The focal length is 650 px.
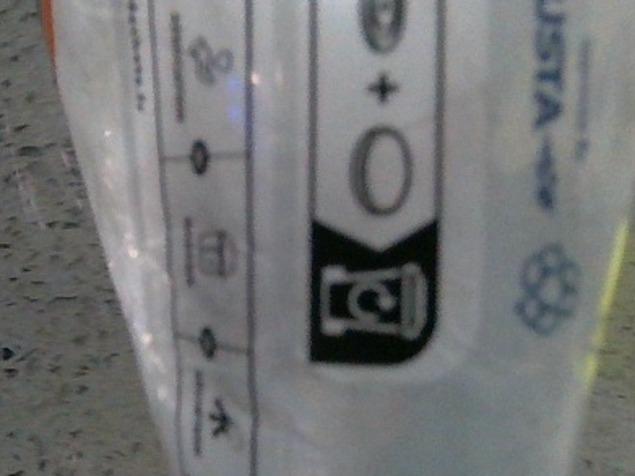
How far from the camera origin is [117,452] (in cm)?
13.2

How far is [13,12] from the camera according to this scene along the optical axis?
118mm

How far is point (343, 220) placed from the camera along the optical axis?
0.179ft

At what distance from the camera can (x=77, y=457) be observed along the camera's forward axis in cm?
12.8

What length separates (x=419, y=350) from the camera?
0.056 metres

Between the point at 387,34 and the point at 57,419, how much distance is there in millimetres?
108

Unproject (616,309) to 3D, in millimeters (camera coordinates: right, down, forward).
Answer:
(90, 22, 208)

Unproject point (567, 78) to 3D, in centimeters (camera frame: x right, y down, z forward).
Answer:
(2.1, -1.3, 5.6)

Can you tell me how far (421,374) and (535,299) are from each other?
12 millimetres

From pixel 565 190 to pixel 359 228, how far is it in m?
0.018

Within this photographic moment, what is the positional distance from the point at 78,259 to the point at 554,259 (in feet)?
0.318

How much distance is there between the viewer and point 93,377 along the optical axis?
129 millimetres

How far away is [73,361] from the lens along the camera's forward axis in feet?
0.418

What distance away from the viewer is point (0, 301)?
120 millimetres

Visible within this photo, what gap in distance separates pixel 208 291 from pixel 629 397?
0.191 meters

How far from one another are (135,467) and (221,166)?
0.329 ft

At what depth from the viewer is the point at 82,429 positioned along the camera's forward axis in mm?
128

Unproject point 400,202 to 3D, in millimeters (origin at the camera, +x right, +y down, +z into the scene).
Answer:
(7, -3, 54)
